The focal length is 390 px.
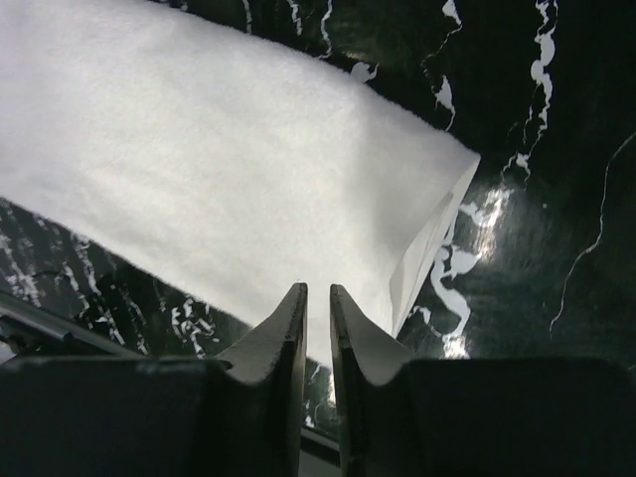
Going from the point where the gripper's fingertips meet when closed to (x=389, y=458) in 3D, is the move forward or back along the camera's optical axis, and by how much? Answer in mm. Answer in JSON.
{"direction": "back", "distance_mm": 101}

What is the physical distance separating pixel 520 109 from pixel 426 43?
0.049m

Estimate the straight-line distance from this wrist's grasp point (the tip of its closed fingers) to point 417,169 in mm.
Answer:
78

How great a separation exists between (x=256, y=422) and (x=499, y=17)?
17.2 cm

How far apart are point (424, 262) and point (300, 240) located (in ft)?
0.241

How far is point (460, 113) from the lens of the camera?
17.6 cm

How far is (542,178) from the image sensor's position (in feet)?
0.570

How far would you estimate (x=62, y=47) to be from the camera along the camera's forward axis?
0.236 meters

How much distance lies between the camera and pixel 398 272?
0.211 m

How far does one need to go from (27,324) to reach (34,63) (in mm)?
379

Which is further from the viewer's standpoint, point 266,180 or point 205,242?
point 205,242

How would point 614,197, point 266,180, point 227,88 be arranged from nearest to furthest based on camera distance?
1. point 614,197
2. point 227,88
3. point 266,180

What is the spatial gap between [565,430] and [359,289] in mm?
200

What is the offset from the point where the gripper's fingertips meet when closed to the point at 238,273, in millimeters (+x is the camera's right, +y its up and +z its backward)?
(-55, -2, -116)

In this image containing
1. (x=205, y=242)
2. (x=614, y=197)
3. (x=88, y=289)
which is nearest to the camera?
(x=614, y=197)

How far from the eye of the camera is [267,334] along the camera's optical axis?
95 millimetres

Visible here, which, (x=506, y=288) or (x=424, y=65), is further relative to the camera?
(x=506, y=288)

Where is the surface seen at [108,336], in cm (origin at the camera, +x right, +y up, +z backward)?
(-23.4, -10.3, -42.4)

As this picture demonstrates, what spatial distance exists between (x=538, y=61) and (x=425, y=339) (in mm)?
161

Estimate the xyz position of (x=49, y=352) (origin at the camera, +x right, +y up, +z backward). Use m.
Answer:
(-0.340, -0.137, -0.480)

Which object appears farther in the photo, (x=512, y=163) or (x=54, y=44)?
(x=54, y=44)

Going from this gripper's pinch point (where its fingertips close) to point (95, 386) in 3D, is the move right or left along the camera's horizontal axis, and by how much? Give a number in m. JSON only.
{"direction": "left", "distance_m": 0.017}

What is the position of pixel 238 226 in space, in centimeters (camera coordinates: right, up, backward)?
(-5.3, 1.1, -24.8)

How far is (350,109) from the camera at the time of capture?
0.183 metres

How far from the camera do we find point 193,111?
0.218 metres

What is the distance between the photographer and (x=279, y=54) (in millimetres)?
188

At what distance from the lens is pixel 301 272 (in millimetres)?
245
